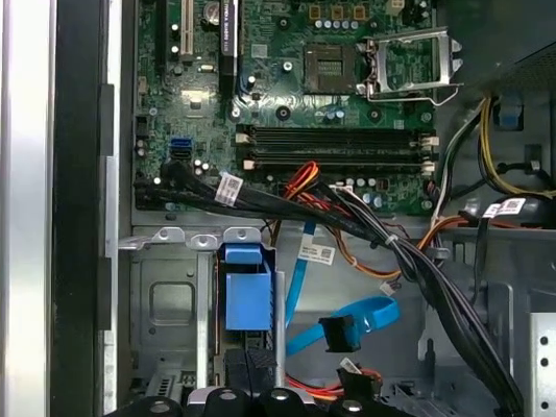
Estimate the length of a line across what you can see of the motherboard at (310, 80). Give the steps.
Real size: about 23.5 cm
Edges: (136, 76), (435, 84)
Size in pixels = sqrt((435 - 136)^2 + (84 - 76)^2) = 299 px
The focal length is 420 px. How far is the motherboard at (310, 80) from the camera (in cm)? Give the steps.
Depth = focal length * real size / size in pixels = 420 * 23.5 / 299 = 33.0 cm
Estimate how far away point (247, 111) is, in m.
0.337
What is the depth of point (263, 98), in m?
0.337
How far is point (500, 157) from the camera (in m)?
0.349
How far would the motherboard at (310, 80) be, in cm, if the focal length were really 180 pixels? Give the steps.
Depth = focal length * real size / size in pixels = 180 * 23.5 / 299 = 14.1 cm
